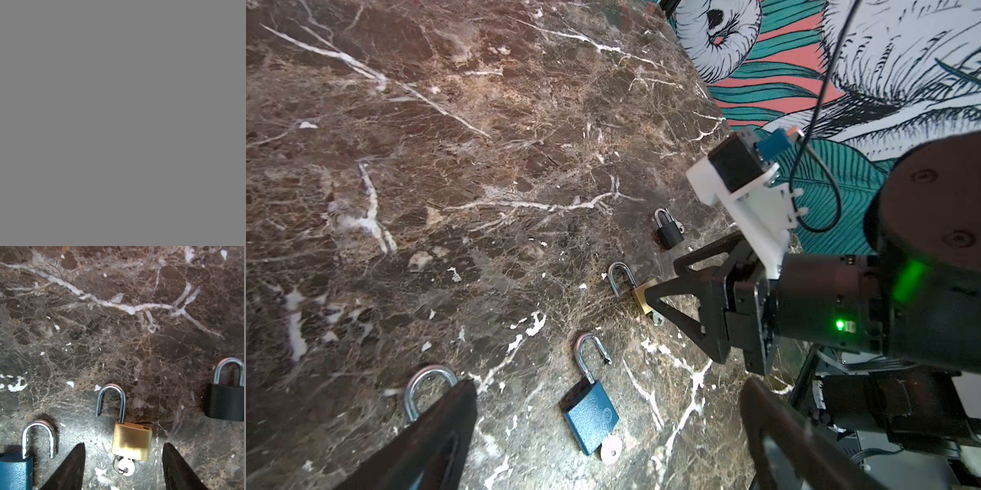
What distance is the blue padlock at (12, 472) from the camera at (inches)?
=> Close to 5.0in.
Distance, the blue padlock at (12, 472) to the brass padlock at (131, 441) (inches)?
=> Roughly 4.6in.
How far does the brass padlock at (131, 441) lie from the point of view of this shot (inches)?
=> 4.8in, roughly.
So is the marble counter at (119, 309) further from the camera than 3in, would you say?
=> yep
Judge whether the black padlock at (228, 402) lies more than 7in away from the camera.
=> nope
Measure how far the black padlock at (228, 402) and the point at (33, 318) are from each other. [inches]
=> The distance is about 7.7in.
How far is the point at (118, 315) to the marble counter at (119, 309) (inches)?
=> Roughly 0.2in.
